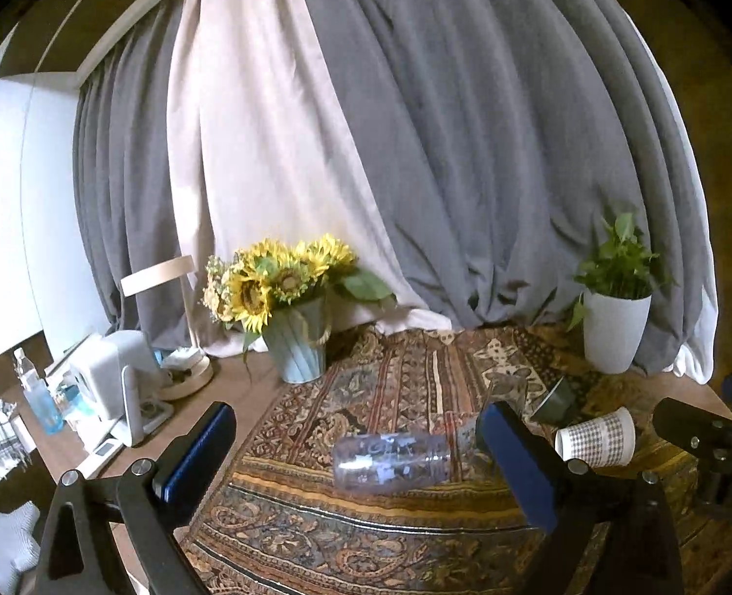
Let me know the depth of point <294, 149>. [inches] 21.8 in
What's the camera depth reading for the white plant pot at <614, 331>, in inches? 14.9 in
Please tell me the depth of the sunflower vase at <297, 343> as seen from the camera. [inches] 21.0 in
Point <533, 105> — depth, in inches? 17.4 in
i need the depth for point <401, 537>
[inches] 9.0 in
